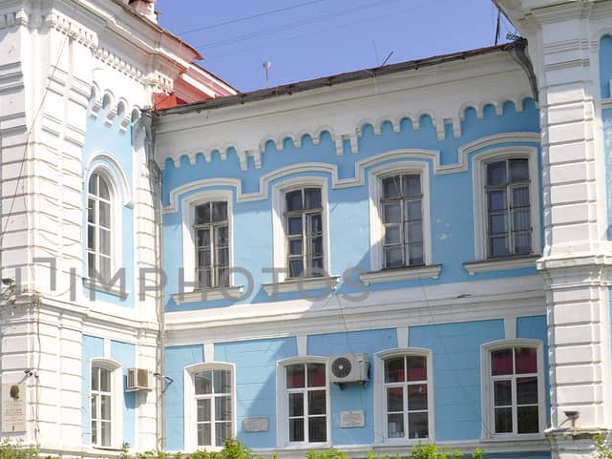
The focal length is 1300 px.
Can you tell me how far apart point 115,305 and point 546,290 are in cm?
757

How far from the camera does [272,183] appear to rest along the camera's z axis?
77.8 ft

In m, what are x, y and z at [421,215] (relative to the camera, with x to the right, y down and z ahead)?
(1.96, -0.24, 22.67)

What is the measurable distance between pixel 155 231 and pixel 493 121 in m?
6.49

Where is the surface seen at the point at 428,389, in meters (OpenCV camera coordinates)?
(2.02, 2.68, 21.97)

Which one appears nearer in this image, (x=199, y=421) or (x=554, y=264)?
(x=554, y=264)

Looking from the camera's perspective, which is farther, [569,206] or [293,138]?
[293,138]

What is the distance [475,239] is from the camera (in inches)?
867

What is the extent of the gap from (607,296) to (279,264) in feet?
21.0

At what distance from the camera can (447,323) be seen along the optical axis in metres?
21.9

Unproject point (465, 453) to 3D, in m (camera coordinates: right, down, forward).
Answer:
(2.54, 3.60, 21.13)

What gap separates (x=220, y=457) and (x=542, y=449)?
10.3 meters

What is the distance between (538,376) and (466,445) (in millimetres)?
1586

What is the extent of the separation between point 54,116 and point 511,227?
25.6 ft

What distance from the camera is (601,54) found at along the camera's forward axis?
19920 millimetres

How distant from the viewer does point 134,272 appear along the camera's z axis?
23.6 metres

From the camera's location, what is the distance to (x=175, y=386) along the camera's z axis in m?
23.7

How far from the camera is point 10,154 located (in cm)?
2117

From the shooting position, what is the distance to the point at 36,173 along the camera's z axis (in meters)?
21.0

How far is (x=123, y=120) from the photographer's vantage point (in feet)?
77.7
